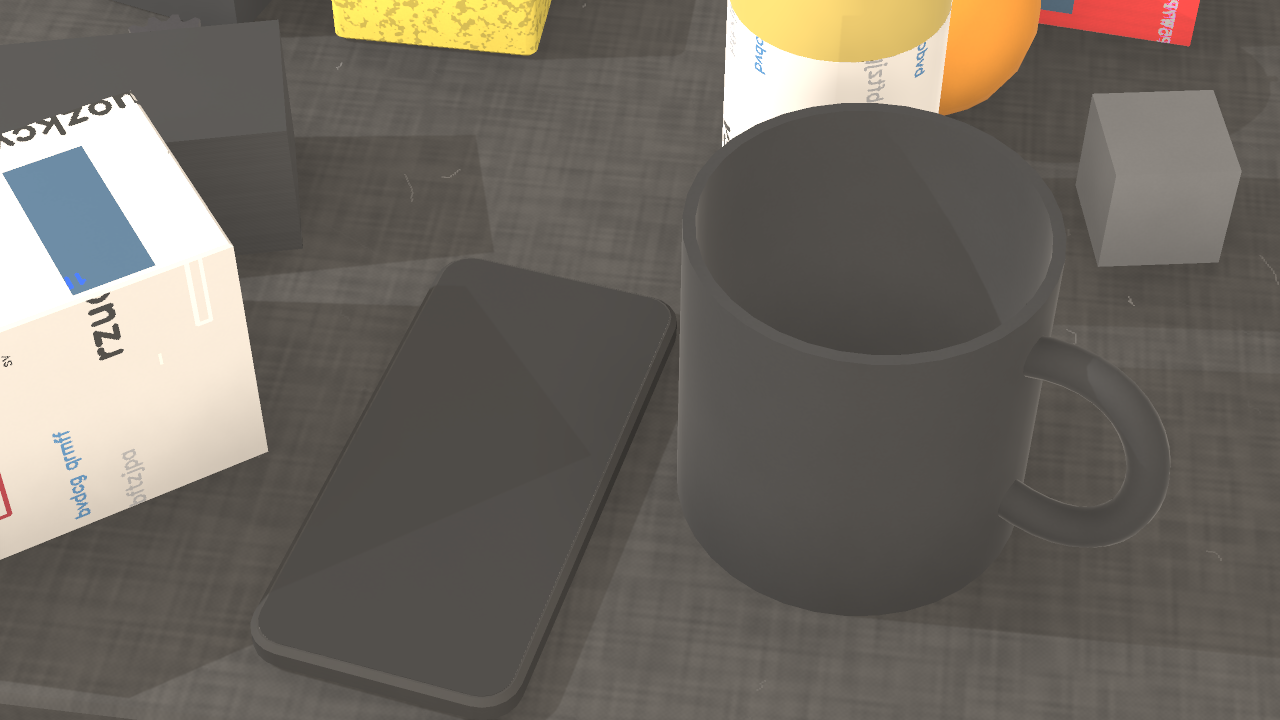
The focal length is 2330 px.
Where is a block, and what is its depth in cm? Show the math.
Location: (1157, 178)
Edge pixels: (1156, 92), (1161, 264)
Size in pixels = sqrt((1161 - 1156)^2 + (264 - 92)^2) = 172 px
Actual size: about 4.8 cm
Distance from the camera = focal length * actual size / size in pixels = 2330 * 4.8 / 172 = 65.0 cm
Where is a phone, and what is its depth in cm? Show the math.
Location: (468, 490)
Edge pixels: (351, 433), (591, 536)
Size in pixels = sqrt((591 - 351)^2 + (536 - 433)^2) = 261 px
Actual size: about 7.0 cm
Distance from the camera = focal length * actual size / size in pixels = 2330 * 7.0 / 261 = 62.5 cm
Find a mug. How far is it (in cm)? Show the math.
Location: (881, 435)
Edge pixels: (806, 108), (961, 588)
Size in pixels = sqrt((961 - 806)^2 + (588 - 108)^2) = 504 px
Actual size: about 12.3 cm
Distance from the camera = focal length * actual size / size in pixels = 2330 * 12.3 / 504 = 56.9 cm
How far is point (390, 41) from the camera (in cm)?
71.6
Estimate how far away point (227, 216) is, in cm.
64.2
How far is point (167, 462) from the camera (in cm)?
58.5
